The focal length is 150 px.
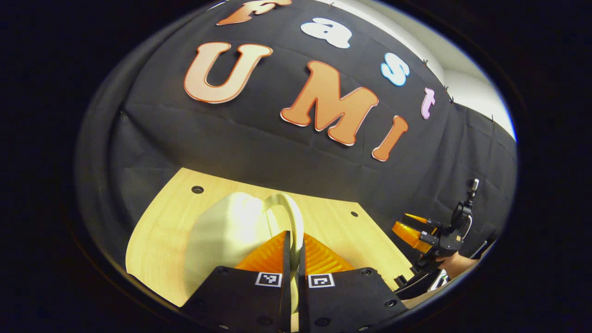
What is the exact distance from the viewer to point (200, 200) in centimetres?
53.5

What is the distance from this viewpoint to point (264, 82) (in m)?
0.462

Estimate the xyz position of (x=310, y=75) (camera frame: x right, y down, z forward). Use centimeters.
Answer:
(5.8, -42.0, 47.4)

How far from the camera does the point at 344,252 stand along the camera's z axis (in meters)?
0.557

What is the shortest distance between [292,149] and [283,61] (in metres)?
0.437

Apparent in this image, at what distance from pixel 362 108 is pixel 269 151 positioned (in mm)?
481

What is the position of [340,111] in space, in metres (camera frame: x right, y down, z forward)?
(0.194, -0.280, 0.571)

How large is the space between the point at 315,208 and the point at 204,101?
809 mm

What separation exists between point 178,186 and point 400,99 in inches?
47.74

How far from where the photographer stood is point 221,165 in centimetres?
63.4

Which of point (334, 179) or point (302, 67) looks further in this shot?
point (334, 179)

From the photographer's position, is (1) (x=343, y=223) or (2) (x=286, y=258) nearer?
(2) (x=286, y=258)

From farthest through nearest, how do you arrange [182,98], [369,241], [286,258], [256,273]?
[369,241] → [182,98] → [286,258] → [256,273]

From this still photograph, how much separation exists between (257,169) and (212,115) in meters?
0.353

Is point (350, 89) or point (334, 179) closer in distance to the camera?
point (350, 89)

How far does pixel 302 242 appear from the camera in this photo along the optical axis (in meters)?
0.119

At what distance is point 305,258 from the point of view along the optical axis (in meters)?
0.092

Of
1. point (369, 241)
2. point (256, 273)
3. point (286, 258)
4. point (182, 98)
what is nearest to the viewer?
point (256, 273)

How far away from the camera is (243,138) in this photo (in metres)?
0.589

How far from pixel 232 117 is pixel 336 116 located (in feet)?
1.421

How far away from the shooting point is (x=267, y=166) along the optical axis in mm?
684

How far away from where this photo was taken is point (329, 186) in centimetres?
81.3

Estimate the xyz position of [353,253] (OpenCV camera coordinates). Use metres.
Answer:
(0.275, 0.457, 0.559)
